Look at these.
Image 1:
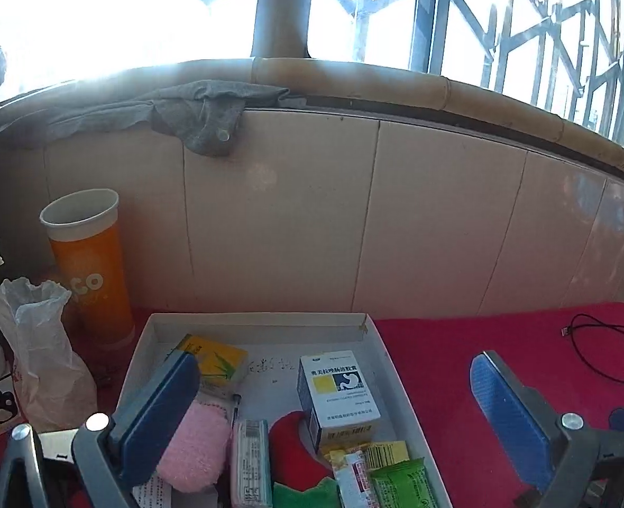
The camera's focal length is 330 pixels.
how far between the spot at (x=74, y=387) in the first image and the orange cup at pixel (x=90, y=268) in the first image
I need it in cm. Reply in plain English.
It's about 11.4 centimetres.

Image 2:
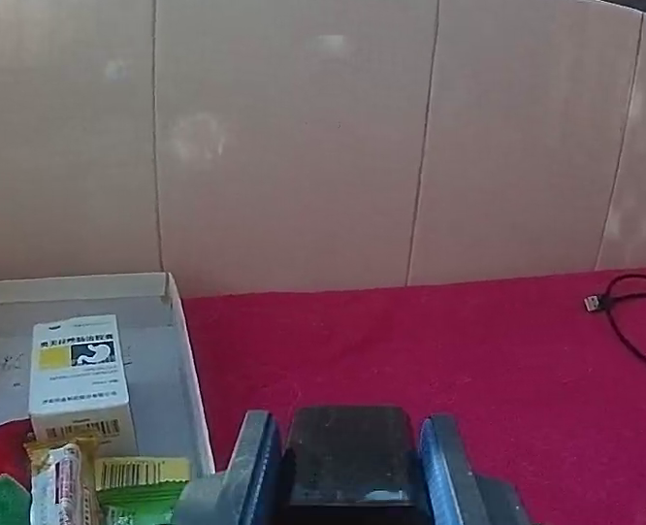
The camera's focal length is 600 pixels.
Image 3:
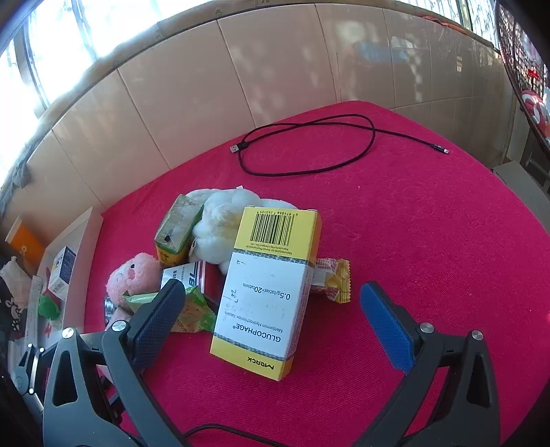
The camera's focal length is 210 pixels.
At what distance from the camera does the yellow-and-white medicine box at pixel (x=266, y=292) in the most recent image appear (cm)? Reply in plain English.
Close to 13.3 centimetres.

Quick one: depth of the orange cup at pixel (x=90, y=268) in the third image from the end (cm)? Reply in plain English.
Somewhere near 26.0 centimetres.

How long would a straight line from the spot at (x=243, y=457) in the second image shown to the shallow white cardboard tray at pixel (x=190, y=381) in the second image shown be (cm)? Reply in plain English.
I'd say 21.7 centimetres.

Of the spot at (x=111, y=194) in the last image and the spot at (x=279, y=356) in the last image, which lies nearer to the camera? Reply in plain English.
The spot at (x=279, y=356) in the last image is the nearer one.

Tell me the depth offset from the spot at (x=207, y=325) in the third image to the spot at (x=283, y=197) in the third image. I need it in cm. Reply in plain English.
The spot at (x=283, y=197) in the third image is farther by 8.9 centimetres.

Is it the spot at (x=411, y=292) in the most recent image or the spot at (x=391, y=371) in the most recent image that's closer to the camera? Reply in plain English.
The spot at (x=391, y=371) in the most recent image, it seems.

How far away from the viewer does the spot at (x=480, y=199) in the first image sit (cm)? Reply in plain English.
35.2 centimetres from the camera.

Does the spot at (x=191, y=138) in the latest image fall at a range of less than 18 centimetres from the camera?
no

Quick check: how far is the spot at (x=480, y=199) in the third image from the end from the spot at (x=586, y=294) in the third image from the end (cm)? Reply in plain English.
Roughly 35.5 centimetres.

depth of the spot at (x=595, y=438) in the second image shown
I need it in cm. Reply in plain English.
32.9 centimetres or so.

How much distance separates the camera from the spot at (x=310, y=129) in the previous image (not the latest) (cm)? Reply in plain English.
That's 42.0 centimetres.

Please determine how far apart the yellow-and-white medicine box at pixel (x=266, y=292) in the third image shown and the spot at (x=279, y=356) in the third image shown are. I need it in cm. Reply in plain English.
Roughly 4.3 centimetres in a straight line.

